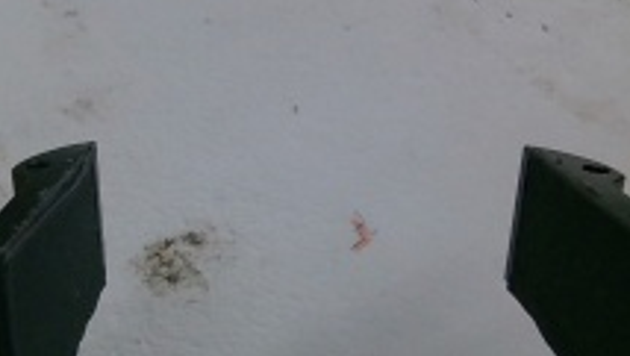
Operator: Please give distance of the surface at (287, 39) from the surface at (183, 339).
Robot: 5.2 inches
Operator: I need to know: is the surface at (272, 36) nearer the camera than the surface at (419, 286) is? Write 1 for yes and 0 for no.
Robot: 0
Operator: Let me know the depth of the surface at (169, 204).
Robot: 7.8 inches
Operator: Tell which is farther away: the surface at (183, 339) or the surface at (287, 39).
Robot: the surface at (287, 39)
